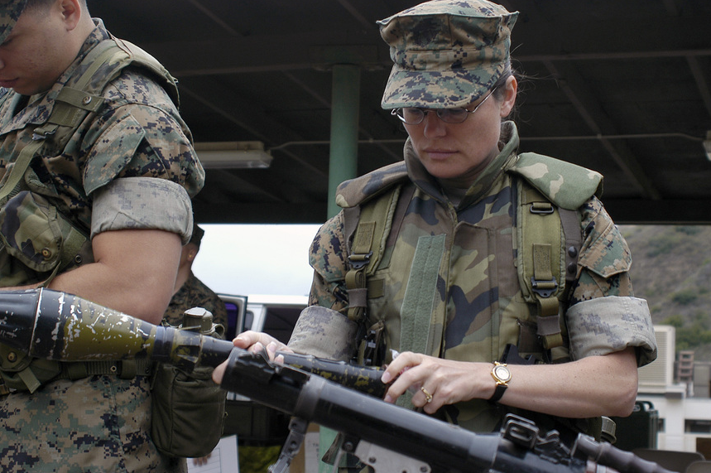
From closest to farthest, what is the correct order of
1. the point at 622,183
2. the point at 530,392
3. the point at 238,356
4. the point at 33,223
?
the point at 238,356 → the point at 530,392 → the point at 33,223 → the point at 622,183

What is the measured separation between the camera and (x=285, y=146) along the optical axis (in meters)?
9.58

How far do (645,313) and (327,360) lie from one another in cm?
71

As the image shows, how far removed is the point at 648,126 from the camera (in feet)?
28.3

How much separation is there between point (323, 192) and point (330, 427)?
10330 mm

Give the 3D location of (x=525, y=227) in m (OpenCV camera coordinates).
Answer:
(0.37, -0.02, 1.80)

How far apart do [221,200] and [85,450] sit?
33.9 ft

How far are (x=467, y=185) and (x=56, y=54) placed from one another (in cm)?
109

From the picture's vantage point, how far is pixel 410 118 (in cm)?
186

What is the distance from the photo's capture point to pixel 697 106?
804 centimetres

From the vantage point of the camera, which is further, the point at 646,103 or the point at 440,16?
the point at 646,103

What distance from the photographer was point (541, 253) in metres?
1.75

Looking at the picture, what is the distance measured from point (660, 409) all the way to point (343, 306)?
17446 millimetres

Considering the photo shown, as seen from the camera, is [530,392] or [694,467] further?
[694,467]

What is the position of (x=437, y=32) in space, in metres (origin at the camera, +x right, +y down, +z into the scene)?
(0.19, -0.46, 1.85)

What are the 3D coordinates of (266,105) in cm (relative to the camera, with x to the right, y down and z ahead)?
(-95, -140, 878)

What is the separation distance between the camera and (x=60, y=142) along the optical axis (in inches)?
80.6

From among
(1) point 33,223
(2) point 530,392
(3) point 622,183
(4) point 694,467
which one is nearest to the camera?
(2) point 530,392

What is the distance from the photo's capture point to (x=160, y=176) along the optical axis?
2019mm

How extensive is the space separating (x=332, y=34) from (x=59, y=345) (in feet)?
18.9

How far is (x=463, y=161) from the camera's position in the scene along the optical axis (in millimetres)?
1859

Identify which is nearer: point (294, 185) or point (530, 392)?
point (530, 392)

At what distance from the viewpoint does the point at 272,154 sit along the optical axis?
993 centimetres
